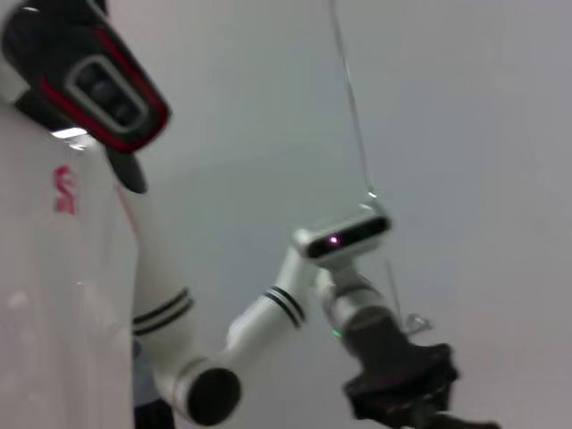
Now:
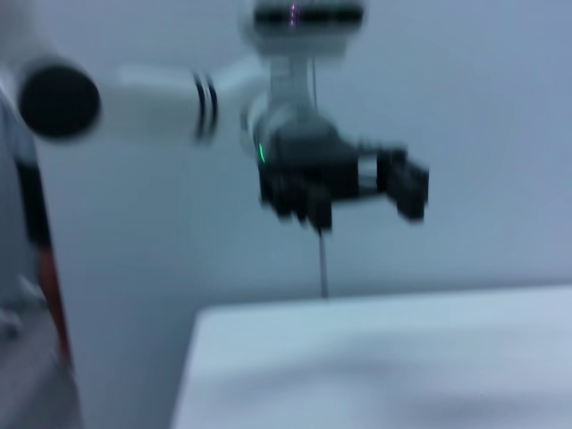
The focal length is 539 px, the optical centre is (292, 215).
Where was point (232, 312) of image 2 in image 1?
out of view
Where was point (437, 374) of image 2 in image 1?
out of view
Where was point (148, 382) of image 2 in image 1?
out of view
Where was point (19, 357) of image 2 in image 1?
out of view
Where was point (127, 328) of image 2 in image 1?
out of view
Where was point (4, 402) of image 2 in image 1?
out of view
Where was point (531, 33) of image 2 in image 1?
out of view
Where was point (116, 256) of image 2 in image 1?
out of view
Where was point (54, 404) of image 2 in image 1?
out of view
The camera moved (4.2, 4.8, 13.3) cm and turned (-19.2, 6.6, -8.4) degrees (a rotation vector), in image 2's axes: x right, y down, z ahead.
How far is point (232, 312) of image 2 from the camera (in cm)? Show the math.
Same point in image 1: out of view, so can't triangulate
Depth by eye ≈ 77.7 cm
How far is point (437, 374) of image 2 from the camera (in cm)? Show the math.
Same point in image 1: out of view, so can't triangulate
Depth by eye ≈ 58.8 cm
